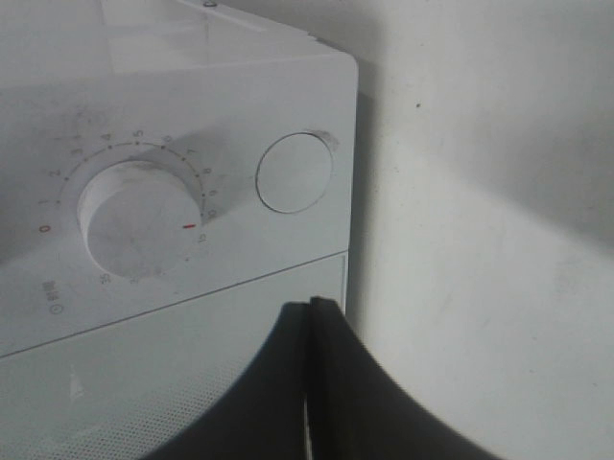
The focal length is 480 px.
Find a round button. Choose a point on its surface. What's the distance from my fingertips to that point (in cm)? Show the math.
Where the fingertips would meet: pixel (307, 336), depth ≈ 12.0 cm
Round button: pixel (294, 172), depth ≈ 19.2 cm
Ahead = object depth − fingertip depth = 19.2 − 12.0 = 7.2 cm
Right of the fingertips ≈ -0.5 cm
Down from the fingertips ≈ -4.7 cm
Straight-line distance = √(ahead² + right² + down²) = √(7.2² + (-0.5)² + (-4.7)²) = 8.6 cm
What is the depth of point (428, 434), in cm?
6.5
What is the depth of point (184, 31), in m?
0.215
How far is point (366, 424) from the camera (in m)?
0.067
